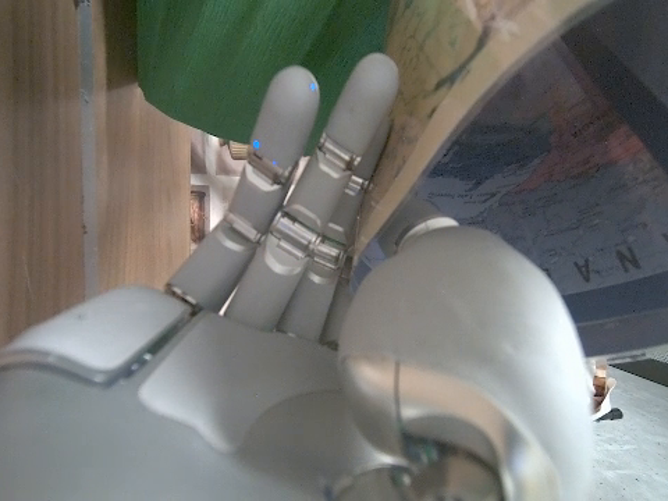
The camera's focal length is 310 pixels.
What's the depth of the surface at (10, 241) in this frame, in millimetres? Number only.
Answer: 208
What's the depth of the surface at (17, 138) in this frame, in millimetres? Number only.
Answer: 215
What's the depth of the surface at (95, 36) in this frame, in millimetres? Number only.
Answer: 299
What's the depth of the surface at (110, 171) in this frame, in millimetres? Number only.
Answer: 320
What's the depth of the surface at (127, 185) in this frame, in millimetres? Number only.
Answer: 351
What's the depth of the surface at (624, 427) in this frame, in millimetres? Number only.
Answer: 847
